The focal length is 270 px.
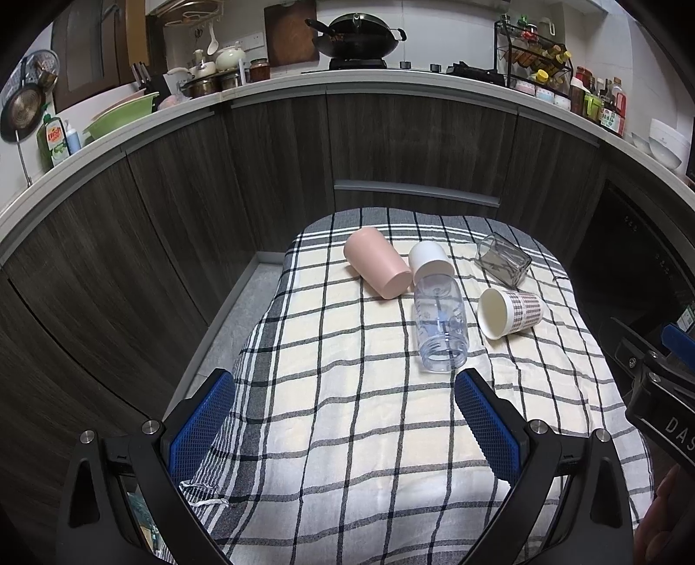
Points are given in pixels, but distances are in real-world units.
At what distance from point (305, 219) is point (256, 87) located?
546 mm

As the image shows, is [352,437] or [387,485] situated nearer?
[387,485]

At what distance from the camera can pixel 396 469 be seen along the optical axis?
23.7cm

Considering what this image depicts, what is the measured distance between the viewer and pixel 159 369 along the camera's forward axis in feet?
2.065

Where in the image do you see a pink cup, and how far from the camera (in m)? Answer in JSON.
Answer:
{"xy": [377, 269], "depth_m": 0.388}

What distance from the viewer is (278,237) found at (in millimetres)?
1100

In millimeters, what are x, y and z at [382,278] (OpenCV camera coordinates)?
(55, -23, 380)

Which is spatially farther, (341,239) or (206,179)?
(206,179)

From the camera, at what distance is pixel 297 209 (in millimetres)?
983

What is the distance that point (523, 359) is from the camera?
316mm

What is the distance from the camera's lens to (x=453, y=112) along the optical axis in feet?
1.988

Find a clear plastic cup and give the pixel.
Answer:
(440, 324)

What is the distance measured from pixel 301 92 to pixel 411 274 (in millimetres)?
693

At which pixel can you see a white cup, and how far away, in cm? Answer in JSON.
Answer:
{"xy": [429, 260], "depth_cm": 37.9}

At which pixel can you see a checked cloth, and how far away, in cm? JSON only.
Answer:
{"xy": [348, 413], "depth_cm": 28.8}

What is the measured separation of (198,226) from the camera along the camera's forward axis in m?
0.760

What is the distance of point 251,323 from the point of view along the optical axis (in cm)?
102.0

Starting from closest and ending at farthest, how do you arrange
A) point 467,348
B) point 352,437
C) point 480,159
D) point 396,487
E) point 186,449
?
1. point 186,449
2. point 396,487
3. point 352,437
4. point 467,348
5. point 480,159

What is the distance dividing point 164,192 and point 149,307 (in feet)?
1.054

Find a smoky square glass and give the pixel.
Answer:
(503, 259)

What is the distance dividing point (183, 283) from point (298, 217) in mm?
508

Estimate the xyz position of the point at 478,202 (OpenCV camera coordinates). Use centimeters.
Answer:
(46.2, -31.5, 79.5)

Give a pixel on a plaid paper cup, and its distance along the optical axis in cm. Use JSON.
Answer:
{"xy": [511, 312], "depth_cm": 30.4}
